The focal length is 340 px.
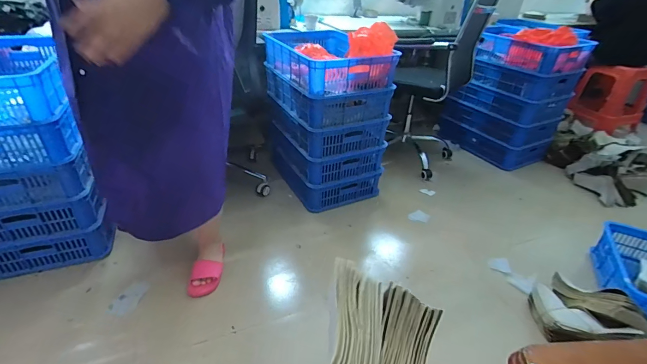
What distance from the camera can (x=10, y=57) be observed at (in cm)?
132.1

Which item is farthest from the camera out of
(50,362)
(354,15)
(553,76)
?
(354,15)

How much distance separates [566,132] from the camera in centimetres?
214.6

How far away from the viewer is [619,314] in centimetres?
101.0

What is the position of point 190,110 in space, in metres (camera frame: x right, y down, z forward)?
(-0.350, -0.187, 0.890)

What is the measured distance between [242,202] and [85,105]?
2.675 ft

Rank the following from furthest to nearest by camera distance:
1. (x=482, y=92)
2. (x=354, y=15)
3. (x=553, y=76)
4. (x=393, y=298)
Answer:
(x=354, y=15), (x=482, y=92), (x=553, y=76), (x=393, y=298)

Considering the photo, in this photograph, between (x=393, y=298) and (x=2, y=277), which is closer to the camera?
(x=393, y=298)

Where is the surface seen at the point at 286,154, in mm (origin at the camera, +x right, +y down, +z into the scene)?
(-177, -135, 1639)

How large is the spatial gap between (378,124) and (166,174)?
36.47 inches

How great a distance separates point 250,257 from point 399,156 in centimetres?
107.9

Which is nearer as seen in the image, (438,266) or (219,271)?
(219,271)

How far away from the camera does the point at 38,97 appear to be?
0.966 metres

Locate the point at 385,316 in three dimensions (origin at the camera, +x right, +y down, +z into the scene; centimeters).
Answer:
(7.4, 16.1, 40.7)

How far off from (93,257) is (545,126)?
7.909ft

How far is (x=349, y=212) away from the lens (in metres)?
1.592

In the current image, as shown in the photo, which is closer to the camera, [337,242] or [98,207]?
[98,207]

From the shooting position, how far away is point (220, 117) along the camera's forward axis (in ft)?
3.024

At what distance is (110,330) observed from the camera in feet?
3.414

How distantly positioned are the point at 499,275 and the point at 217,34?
1294mm

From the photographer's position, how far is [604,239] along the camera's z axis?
4.635ft

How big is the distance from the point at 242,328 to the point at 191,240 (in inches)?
15.03

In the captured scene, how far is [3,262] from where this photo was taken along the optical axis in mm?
1163
